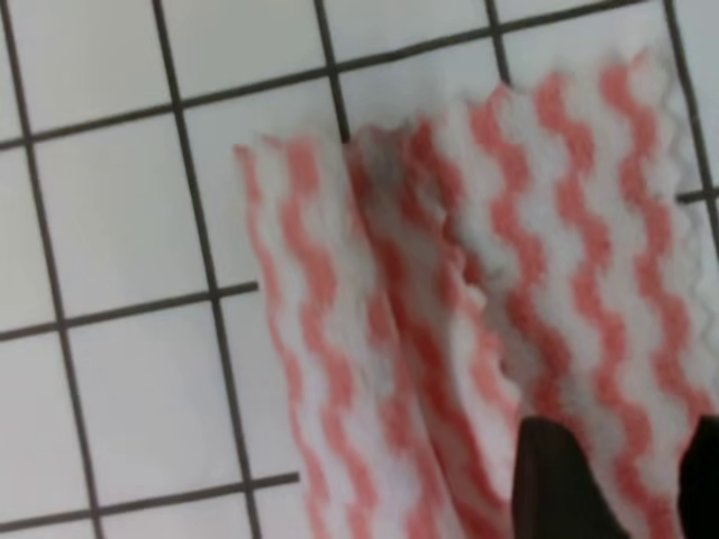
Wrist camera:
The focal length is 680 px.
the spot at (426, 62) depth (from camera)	168 millimeters
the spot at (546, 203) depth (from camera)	168 millimeters
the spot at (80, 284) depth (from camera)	181 millimeters
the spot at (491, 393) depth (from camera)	169 millimeters
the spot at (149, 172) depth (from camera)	177 millimeters
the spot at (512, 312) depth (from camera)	171 millimeters
